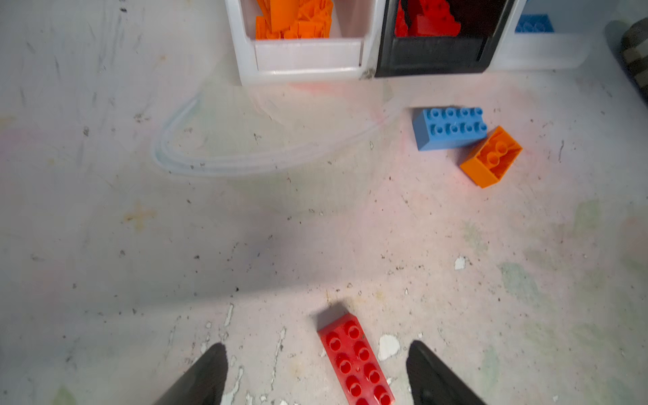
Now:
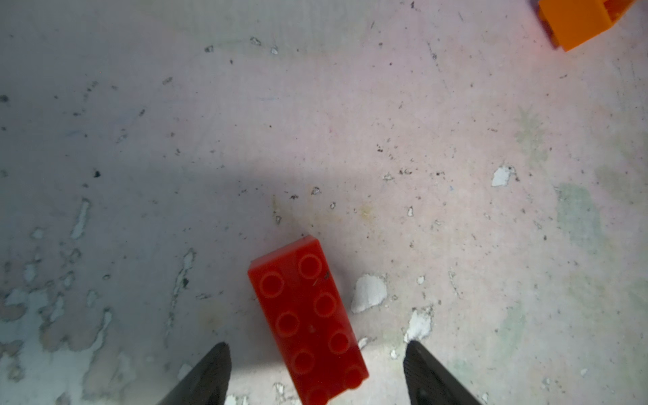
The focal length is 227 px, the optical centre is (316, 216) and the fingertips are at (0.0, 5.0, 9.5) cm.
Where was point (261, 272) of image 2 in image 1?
[327, 336]
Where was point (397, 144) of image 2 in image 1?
[392, 252]
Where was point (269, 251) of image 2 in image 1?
[327, 324]
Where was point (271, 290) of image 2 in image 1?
[334, 347]
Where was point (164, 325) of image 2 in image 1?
[270, 375]
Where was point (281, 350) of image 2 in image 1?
[342, 385]
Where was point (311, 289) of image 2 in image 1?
[355, 345]
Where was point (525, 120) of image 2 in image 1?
[468, 227]
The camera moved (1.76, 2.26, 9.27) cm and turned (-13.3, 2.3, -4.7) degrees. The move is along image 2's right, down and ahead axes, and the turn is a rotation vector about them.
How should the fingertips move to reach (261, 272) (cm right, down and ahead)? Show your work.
Match in image 1: (327, 336)
Lens distortion: small
Without the rotation = (327, 336) rotated by (13.3, -2.3, 4.7) degrees = (310, 275)
Parallax in x = 310 − 261 = 49 px
Pixels from centre = 310 − 316 = -6 px
Depth = (focal length × move right − pixels from centre × move ahead) / parallax = (227 × 1.76 − (-6) × 9.27) / 49 = (399.52 − (-55.62)) / 49 = 455.14 / 49 = 9.3 cm
Right of the camera = (x − centre x) × depth / focal length = (261 − 316) × 9.3 / 227 = -2.3 cm
Down from the camera = (y − centre y) × depth / focal length = (272 − 216) × 9.3 / 227 = 2.3 cm
Offset = (right, down, depth) − fingertips = (-2.3, 2.3, 9.3) − (0.0, 5.0, 9.5) = (-2.3, -2.7, -0.2) cm
If I closed now, would that point be between the fingertips? no
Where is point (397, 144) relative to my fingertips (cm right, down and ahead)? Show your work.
Match in image 1: (392, 252)
Lens distortion: small, but non-square pixels can throw off triangulation
Depth by eye ≈ 11.8 cm
Right of the camera ≈ 4.2 cm
Down from the camera ≈ -3.5 cm
Offset = (right, down, depth) − fingertips = (4.2, -3.5, 11.8) − (0.0, 5.0, 9.5) = (4.2, -8.5, 2.3) cm
If I closed now, would that point be between the fingertips? no
